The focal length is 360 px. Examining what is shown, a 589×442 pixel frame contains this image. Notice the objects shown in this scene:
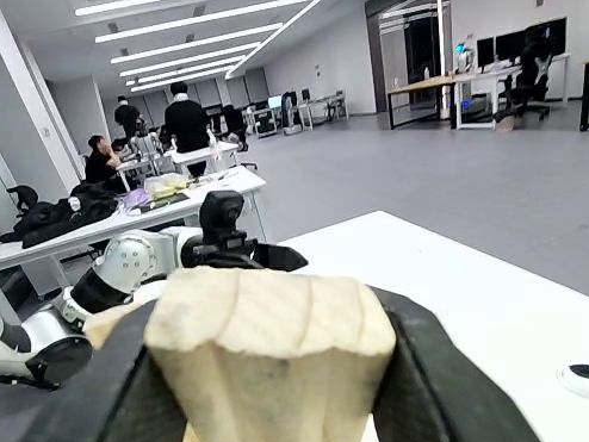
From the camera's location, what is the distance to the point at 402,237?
2.545 feet

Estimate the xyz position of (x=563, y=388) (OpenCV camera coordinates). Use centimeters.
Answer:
(27.7, 17.3, 36.1)

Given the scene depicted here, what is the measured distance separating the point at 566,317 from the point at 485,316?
0.09 metres

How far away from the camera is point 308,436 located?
0.07 metres

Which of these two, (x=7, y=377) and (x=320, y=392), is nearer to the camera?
(x=320, y=392)

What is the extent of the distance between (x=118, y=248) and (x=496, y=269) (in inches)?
21.82

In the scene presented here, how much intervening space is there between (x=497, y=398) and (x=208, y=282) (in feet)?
0.19

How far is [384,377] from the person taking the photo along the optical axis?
0.227 feet

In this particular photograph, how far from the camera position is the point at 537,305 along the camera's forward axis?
0.48 meters

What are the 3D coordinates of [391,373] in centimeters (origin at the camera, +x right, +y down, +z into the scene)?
(1.9, 2.9, 6.7)

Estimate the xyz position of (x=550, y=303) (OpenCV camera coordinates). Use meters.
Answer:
(0.343, 0.111, 0.484)

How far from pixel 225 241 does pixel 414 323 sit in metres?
0.32

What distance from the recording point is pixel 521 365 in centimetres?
40.0

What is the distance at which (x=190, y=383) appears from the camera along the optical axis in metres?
0.07

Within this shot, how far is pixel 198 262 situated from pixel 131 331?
1.089ft

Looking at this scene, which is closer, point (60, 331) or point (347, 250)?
point (60, 331)

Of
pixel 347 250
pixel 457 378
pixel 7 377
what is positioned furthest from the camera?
pixel 347 250

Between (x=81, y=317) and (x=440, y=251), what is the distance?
1.927 ft

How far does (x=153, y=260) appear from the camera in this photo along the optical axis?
42.3 centimetres

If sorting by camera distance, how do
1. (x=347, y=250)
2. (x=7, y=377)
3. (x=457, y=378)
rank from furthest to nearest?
(x=347, y=250)
(x=7, y=377)
(x=457, y=378)

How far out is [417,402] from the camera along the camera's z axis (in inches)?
2.30

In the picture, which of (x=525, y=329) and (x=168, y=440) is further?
(x=525, y=329)

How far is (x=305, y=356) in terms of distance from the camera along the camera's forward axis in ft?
0.20
